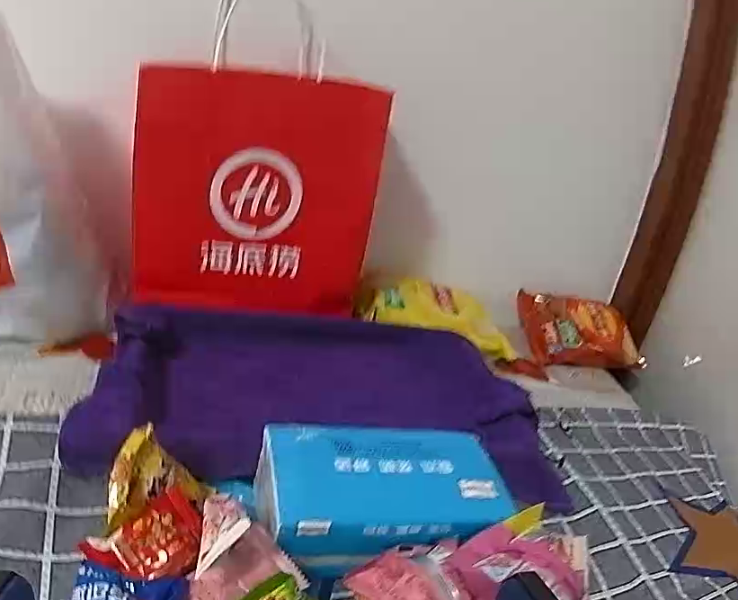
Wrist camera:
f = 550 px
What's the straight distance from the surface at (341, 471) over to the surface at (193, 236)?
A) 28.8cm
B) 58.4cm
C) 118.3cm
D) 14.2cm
A
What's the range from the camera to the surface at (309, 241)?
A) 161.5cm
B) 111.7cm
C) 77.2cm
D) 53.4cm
D
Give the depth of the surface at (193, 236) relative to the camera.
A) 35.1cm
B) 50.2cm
B
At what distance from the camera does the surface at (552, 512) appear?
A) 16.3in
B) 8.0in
A
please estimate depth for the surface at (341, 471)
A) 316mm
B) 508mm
A
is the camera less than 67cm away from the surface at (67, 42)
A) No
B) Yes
B
